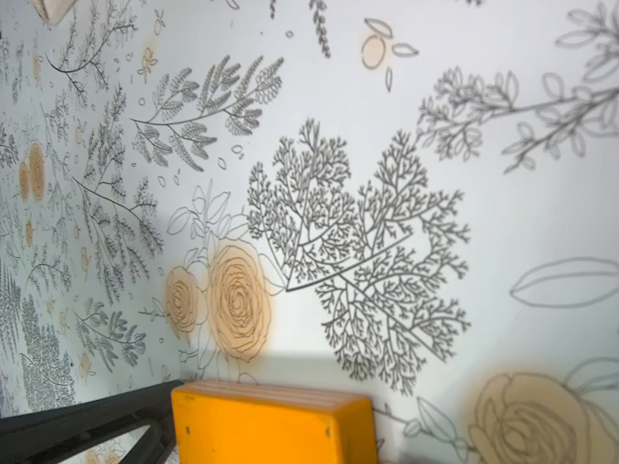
* **camera proximity point 103,88 vs point 159,381:** point 159,381
* **point 386,326 z-depth (cm):** 9.4
* **range to point 263,162 (cm):** 13.1
* **range to point 528,97 (cm):** 6.9
* **further back: point 441,364 or point 169,145:** point 169,145
* **Euclidean distance point 386,326 to point 169,145 (cm):** 12.5
